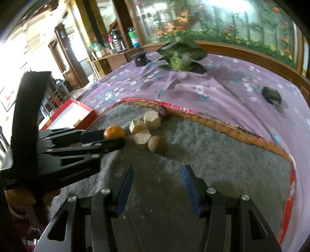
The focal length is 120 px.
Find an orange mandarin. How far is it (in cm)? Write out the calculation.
Position in the image: (114, 131)
Endpoints: (103, 133), (125, 131)
Span in pixels = √((125 − 103)² + (133 − 131)²) = 22 px
Real span ≈ 3.4 cm
Depth = focal length × real span ÷ span in pixels = 120 × 3.4 ÷ 22 = 18.5 cm
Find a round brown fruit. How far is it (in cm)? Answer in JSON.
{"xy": [157, 144], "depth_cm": 15.3}
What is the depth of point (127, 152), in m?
0.180
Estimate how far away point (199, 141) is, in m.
0.161
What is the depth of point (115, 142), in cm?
15.8
